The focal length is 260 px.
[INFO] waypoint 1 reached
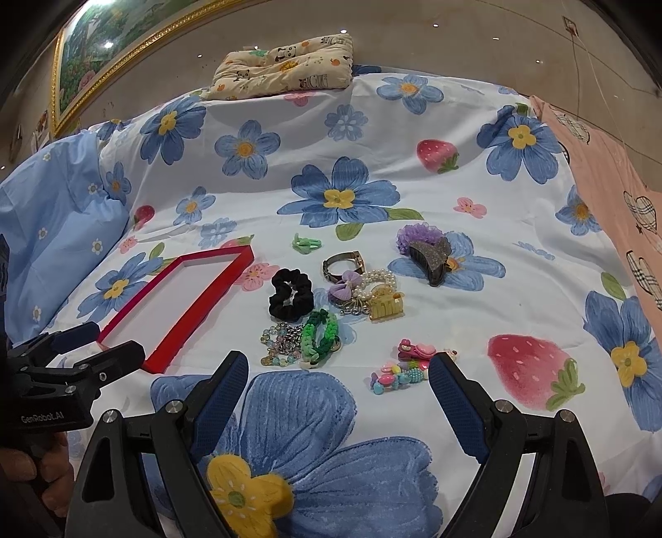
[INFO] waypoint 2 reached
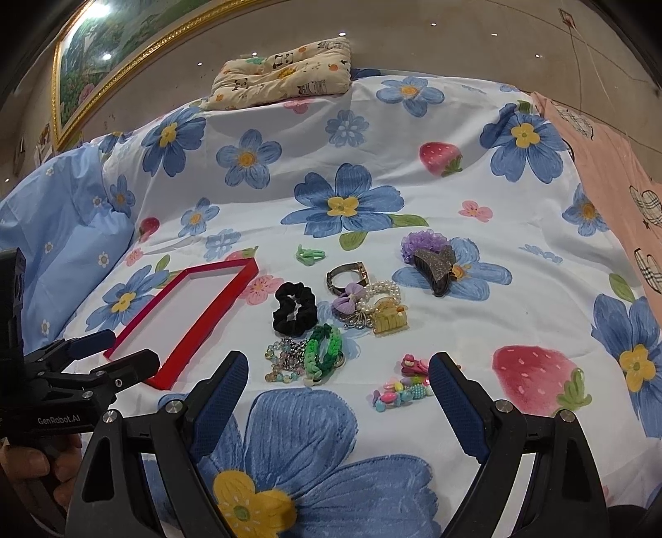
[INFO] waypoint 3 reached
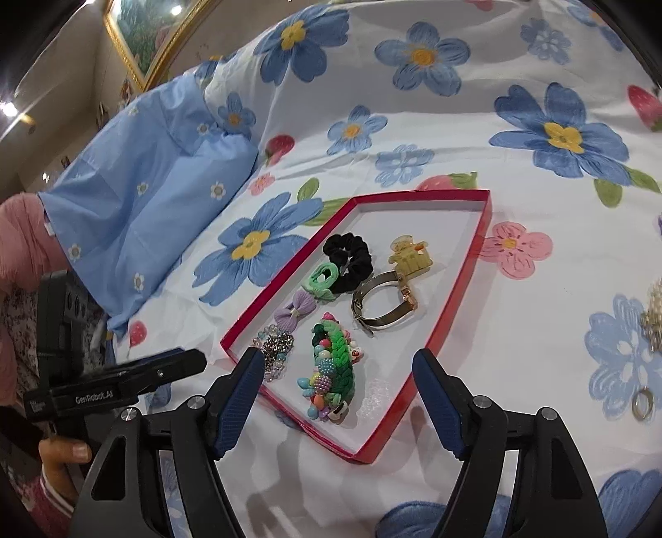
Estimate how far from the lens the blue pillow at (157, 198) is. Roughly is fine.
57 centimeters.

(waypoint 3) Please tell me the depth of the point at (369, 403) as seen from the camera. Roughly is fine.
17 centimeters.

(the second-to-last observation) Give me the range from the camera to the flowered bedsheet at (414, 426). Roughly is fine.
18 centimeters.

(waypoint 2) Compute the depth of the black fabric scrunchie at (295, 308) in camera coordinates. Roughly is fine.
34 centimeters.

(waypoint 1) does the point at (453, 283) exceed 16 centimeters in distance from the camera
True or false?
True.

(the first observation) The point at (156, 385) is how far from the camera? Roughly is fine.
20 centimeters.

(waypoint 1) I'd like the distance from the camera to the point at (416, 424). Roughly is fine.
17 centimeters.

